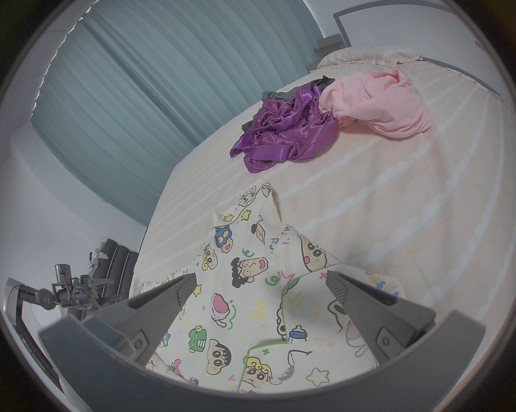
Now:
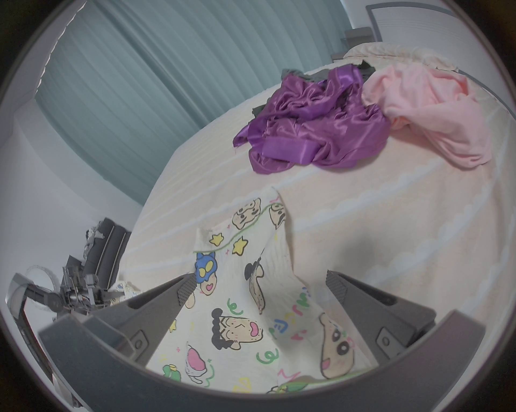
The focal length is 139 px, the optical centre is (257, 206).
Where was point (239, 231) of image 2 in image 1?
[244, 207]
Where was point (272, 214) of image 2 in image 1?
[263, 191]
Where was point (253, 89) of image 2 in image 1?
[238, 105]
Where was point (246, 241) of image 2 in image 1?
[249, 211]
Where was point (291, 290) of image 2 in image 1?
[280, 227]
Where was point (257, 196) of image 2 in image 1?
[253, 185]
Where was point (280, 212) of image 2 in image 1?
[268, 188]
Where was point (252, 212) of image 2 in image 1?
[251, 195]
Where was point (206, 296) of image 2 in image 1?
[226, 253]
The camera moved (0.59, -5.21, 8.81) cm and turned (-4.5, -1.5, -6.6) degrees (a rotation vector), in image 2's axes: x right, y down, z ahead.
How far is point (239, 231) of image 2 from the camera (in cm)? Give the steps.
In image 1: (244, 207)
Lens distortion: small
Without the rotation = (244, 207) rotated by (4.5, 1.5, 6.6) degrees = (248, 195)
Disparity in y = 195 - 231 = -36 px
Pixels from centre = 195 - 206 = -11 px
Depth = (focal length × move down - pixels from centre × move ahead) / disparity = (139 × (-5.21) - (-11) × 8.81) / (-36) = (-724.19 - (-96.91)) / (-36) = -627.28 / (-36) = 17.4 cm
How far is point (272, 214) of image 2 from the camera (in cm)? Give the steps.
In image 1: (263, 191)
Lens distortion: small
Without the rotation = (263, 191) rotated by (4.5, 1.5, 6.6) degrees = (269, 181)
Disparity in y = 181 - 214 = -33 px
Pixels from centre = 181 - 206 = -25 px
Depth = (focal length × move down - pixels from centre × move ahead) / disparity = (139 × (-5.21) - (-25) × 8.81) / (-33) = (-724.19 - (-220.25)) / (-33) = -503.94 / (-33) = 15.3 cm
